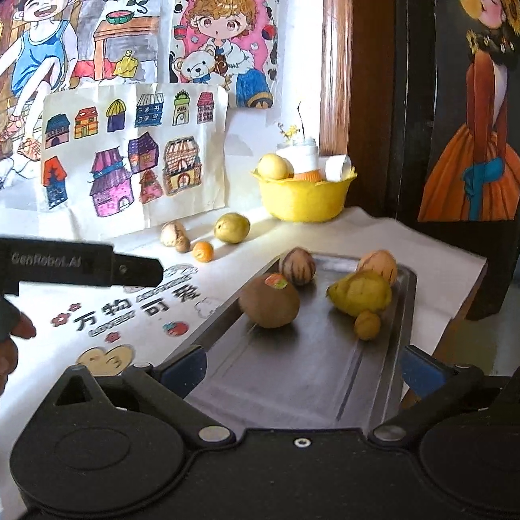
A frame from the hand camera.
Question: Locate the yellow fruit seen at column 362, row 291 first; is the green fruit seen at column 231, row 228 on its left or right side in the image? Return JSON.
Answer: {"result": "left"}

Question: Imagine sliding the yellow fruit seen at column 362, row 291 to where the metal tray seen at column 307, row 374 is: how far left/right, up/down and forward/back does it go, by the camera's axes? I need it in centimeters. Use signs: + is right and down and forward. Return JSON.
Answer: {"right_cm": -5.7, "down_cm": 7.3, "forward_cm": -4.1}

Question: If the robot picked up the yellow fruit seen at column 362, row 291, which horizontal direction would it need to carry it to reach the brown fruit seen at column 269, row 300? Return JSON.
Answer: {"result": "left"}

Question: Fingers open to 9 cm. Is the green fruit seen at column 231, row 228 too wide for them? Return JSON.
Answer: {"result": false}

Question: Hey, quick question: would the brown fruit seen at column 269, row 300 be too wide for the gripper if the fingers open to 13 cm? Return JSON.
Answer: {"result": false}

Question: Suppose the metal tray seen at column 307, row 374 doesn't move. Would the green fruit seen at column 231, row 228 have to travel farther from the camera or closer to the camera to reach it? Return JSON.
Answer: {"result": "closer"}

